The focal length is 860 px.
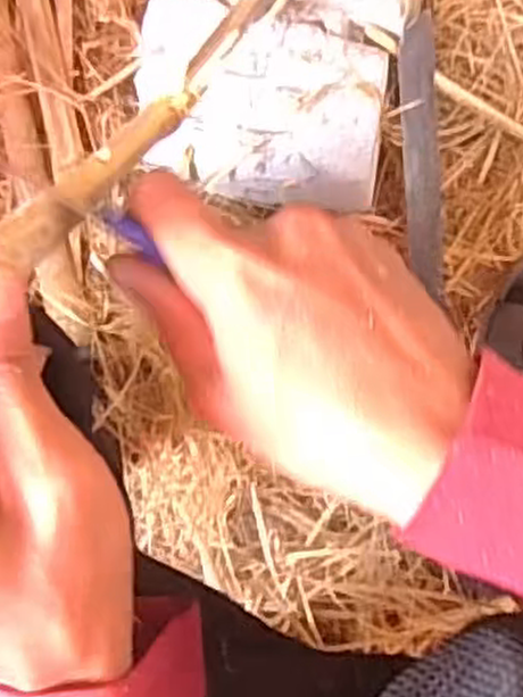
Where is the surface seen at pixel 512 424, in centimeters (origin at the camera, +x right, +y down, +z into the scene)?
(7.1, 2.0, 24.6)

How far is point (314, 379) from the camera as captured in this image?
249 mm

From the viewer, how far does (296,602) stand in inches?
27.07

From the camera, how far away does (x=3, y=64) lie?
0.738 meters

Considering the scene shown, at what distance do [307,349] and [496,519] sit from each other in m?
0.069

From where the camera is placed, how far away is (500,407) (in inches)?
9.83

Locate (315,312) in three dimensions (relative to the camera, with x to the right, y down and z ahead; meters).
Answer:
(0.016, -0.012, 0.249)

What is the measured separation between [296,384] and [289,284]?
2.9cm

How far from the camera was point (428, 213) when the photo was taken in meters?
0.685

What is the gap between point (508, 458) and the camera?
0.240m

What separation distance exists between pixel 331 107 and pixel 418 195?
107 mm

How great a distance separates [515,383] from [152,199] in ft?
0.408

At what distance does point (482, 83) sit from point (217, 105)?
232mm

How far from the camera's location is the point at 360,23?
65.5cm

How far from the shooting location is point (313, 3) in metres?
0.654

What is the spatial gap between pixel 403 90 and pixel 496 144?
0.321ft

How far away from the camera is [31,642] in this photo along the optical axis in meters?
0.239

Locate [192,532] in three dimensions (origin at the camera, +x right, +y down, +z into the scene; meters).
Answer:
(-0.052, 0.138, 0.685)
